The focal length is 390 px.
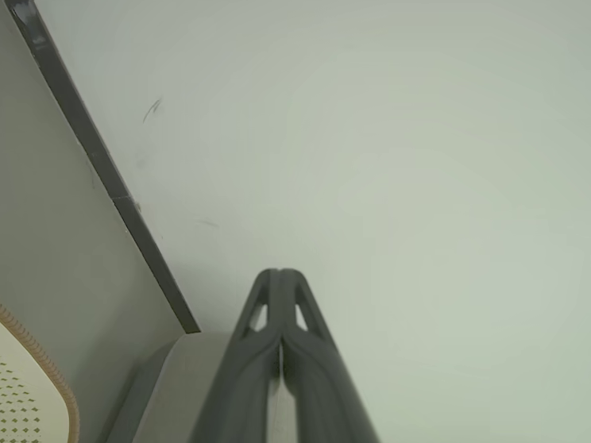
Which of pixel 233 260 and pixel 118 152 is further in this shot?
pixel 233 260

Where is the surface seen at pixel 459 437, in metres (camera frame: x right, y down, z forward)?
(0.538, 0.711, 1.258)

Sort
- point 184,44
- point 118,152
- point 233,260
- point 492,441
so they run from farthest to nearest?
1. point 492,441
2. point 233,260
3. point 118,152
4. point 184,44

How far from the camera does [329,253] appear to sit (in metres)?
0.881

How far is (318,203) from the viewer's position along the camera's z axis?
812 mm

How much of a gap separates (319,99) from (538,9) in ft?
1.195

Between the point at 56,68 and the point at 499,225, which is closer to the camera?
the point at 56,68

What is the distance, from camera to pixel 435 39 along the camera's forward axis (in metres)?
0.632

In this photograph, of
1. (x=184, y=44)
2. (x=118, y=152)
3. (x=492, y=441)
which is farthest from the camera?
(x=492, y=441)

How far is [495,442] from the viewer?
4.116ft

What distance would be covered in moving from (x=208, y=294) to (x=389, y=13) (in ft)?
2.392

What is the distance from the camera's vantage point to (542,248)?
2.735 ft

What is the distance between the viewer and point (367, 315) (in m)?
0.979

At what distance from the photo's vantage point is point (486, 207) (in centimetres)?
79.0

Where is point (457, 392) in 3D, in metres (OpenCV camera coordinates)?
(0.475, 0.502, 1.130)

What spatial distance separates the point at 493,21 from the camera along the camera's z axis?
60.9cm

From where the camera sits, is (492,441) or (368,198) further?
(492,441)

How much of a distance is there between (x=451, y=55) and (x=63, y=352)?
0.852 m

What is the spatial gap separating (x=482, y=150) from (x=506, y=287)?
1.190 feet

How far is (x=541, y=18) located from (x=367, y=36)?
0.269 meters

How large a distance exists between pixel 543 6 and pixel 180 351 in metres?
0.862

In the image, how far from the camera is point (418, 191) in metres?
0.783

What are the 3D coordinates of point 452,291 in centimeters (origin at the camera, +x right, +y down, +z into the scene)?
(36.9, 16.7, 91.8)
